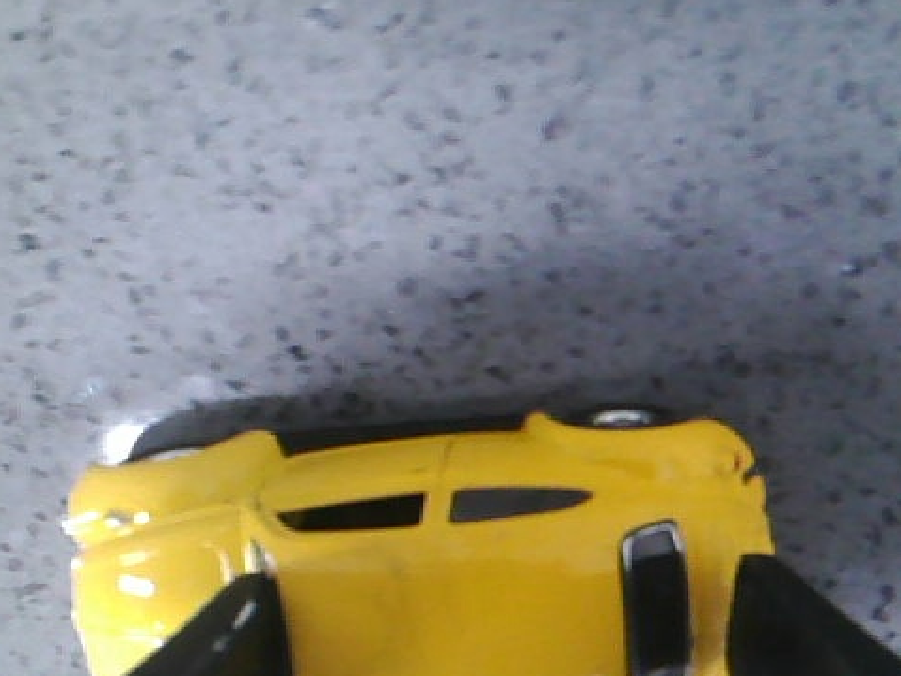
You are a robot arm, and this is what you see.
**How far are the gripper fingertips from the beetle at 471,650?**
1.0 cm

